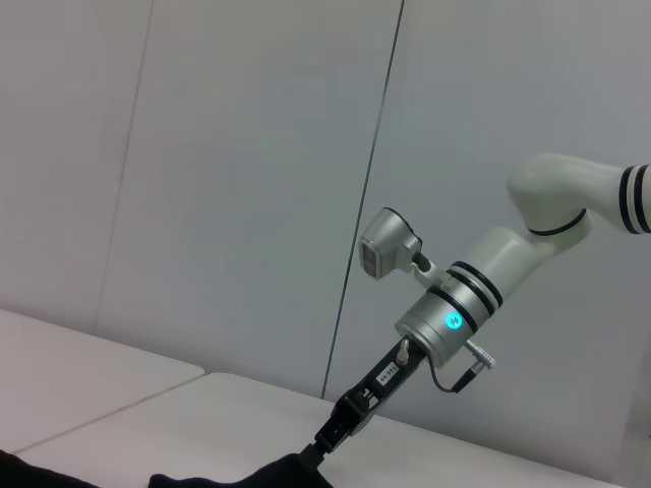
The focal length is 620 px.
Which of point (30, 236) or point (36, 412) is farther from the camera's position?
point (30, 236)

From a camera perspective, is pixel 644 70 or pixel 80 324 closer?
pixel 644 70

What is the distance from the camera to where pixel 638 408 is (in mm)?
802

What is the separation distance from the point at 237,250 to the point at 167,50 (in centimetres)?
32.2

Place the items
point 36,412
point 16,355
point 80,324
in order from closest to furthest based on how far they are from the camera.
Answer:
1. point 36,412
2. point 16,355
3. point 80,324

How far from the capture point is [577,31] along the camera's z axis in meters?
0.813

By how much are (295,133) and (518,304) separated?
15.42 inches

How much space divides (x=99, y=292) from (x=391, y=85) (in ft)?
1.787

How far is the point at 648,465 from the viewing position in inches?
31.64

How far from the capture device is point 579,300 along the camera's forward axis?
816 millimetres

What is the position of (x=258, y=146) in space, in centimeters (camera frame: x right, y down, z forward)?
(-8.8, -14.9, 91.3)

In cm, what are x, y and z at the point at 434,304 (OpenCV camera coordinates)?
(10.6, 5.2, 56.6)

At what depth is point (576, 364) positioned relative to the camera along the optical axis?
0.817m

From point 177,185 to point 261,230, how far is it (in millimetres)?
150

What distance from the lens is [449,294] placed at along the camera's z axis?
564 mm

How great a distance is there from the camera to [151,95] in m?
0.949

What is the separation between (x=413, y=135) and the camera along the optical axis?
86.3cm
